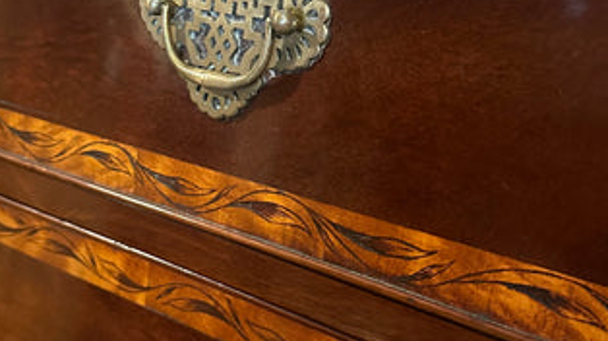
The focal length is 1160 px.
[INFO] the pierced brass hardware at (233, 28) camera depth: 23 inches
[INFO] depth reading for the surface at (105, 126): 26 inches
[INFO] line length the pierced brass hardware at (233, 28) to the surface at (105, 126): 5 inches
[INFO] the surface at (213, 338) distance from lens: 25 inches
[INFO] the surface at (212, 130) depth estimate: 24 inches
